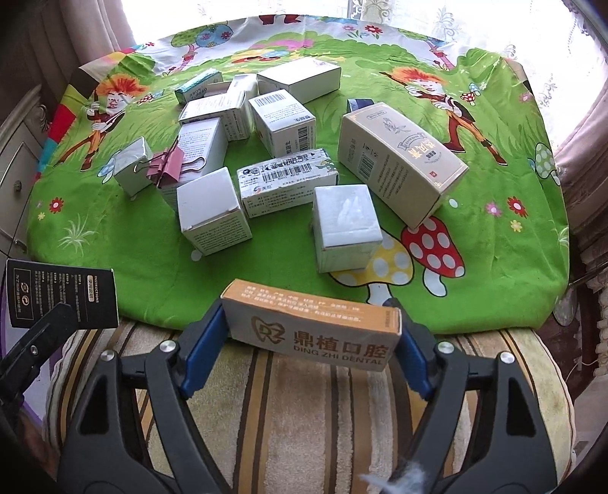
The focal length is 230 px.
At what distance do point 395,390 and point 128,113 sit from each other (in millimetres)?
514

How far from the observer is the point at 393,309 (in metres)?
0.09

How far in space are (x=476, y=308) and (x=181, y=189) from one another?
22.4 centimetres

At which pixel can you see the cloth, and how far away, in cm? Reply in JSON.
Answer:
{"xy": [133, 247], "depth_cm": 16.8}

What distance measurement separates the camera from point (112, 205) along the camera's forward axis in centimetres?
18.9

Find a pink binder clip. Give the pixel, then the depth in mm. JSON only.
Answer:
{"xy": [167, 171], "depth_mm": 141}

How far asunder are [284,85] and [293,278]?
20.5cm

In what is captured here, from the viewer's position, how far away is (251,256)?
16.6 cm

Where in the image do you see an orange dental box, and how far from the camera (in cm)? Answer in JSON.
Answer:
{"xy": [312, 328], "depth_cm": 8.9}

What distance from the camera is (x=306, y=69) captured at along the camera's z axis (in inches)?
9.28

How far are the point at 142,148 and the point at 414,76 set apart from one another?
1.425 ft

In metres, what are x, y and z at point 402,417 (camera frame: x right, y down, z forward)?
(0.049, 0.094, 0.087)

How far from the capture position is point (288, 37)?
0.39 metres

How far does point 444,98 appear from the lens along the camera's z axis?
0.936 feet

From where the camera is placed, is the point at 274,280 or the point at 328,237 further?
the point at 274,280

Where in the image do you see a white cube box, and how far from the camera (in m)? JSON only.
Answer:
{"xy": [345, 225], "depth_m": 0.126}

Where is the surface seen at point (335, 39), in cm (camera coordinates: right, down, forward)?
(6.2, -43.4, 37.9)

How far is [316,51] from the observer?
14.02 inches

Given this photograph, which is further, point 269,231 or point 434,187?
point 269,231

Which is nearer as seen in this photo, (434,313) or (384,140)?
(434,313)

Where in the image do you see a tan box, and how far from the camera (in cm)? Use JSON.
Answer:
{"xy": [399, 162], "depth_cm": 14.6}

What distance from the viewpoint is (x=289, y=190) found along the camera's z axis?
0.545 ft
